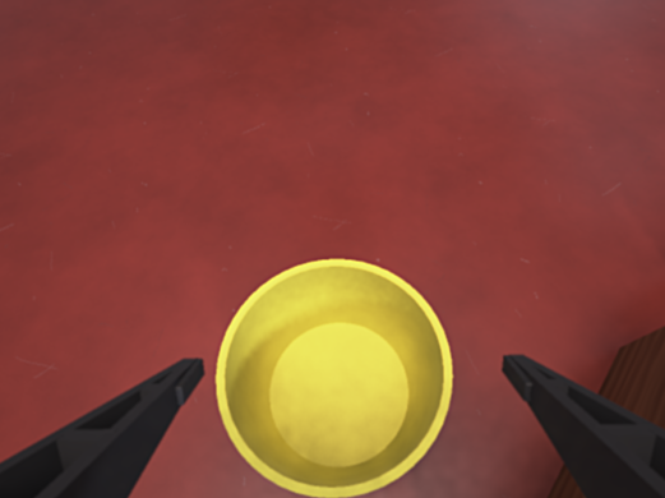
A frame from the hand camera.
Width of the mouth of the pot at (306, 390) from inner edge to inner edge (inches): 4.1
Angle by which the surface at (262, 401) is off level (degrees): 75
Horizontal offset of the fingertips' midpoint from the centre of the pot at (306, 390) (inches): 0.7
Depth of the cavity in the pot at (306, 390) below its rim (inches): 2.6
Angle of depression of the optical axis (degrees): 58
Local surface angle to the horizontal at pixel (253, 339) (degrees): 85
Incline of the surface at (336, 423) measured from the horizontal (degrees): 0
